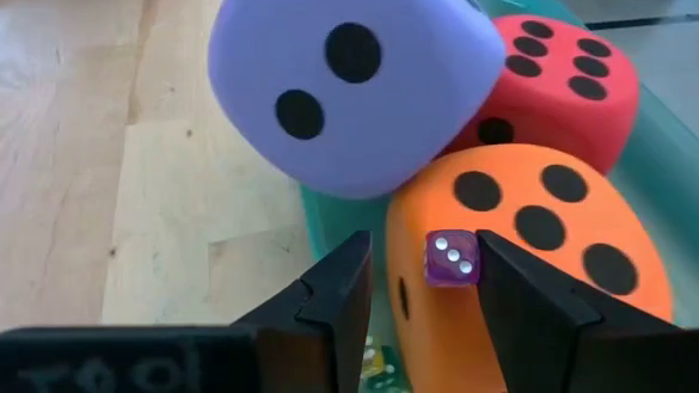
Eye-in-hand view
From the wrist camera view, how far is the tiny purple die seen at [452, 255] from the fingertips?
11 millimetres
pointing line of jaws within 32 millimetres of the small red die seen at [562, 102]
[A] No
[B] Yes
A
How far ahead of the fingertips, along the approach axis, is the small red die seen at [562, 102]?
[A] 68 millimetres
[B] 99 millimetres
A
